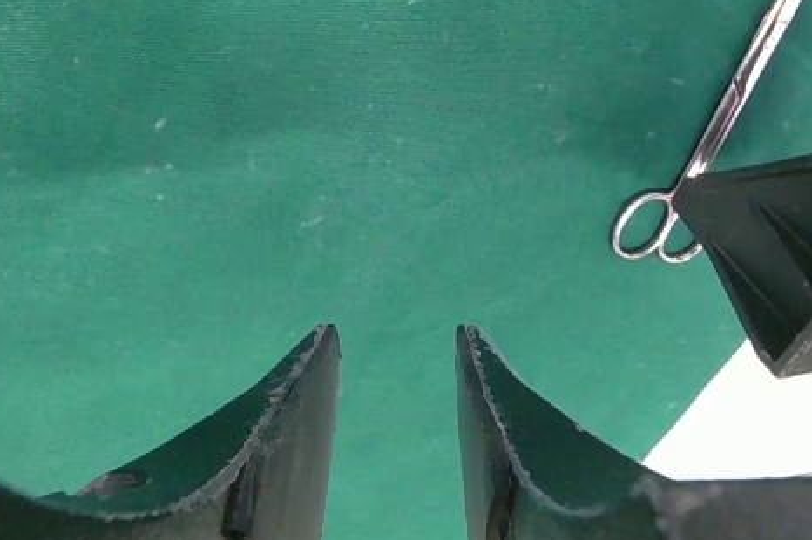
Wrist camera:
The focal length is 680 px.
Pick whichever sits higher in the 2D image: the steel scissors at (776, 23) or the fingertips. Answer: the steel scissors at (776, 23)
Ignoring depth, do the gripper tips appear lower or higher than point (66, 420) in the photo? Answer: higher
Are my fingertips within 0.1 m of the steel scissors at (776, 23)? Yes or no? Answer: no
